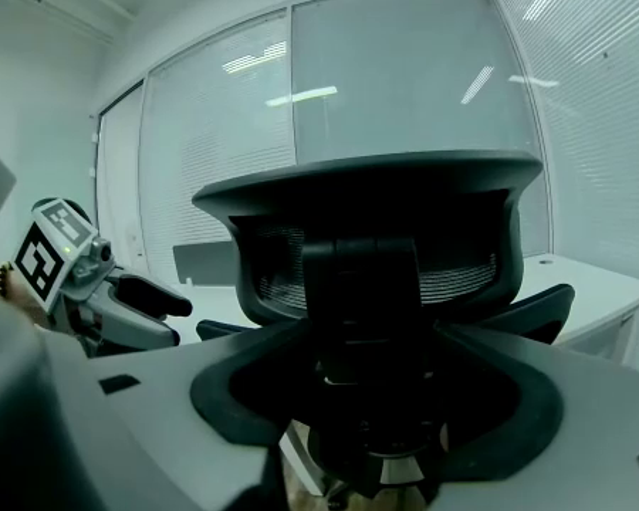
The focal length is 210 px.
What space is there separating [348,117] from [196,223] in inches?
40.53

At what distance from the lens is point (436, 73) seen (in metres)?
0.698

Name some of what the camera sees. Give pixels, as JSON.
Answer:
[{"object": "backrest", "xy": [378, 230]}]

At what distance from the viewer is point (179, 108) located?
1.146 metres

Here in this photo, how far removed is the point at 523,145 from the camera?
653 mm

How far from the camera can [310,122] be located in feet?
3.029

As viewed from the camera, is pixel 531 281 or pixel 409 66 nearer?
pixel 531 281

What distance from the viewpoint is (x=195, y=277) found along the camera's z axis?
50.20 inches

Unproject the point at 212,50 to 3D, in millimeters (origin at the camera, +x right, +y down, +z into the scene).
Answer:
(-805, -1294, 1006)

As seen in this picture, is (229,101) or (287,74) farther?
(229,101)

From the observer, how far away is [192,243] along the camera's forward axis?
4.076ft

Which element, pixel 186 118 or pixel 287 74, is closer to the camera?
pixel 287 74

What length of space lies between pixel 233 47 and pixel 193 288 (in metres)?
1.478

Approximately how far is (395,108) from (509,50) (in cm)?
80.8

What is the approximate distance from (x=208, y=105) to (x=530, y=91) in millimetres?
1848

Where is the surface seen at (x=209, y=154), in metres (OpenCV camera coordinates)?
(-0.654, -0.549, 1.115)

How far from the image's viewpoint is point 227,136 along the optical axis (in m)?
1.061

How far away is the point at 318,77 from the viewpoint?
86.3cm
